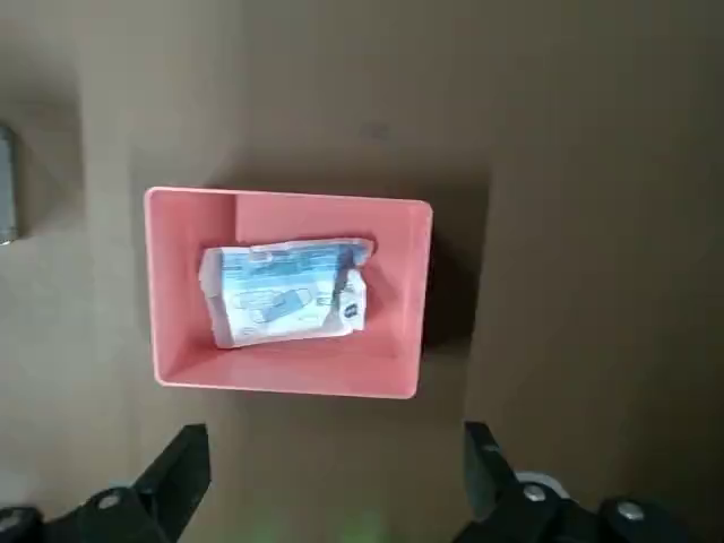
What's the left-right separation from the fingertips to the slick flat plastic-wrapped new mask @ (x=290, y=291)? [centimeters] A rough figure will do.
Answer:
Roughly 8 centimeters left for the slick flat plastic-wrapped new mask @ (x=290, y=291).
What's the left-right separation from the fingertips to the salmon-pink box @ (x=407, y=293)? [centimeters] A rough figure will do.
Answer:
Roughly 6 centimeters right for the salmon-pink box @ (x=407, y=293).
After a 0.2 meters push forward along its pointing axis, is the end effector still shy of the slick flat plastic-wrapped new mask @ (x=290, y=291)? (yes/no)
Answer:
yes
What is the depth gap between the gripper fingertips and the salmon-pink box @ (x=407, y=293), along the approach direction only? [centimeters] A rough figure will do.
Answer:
About 37 centimeters along the axis.
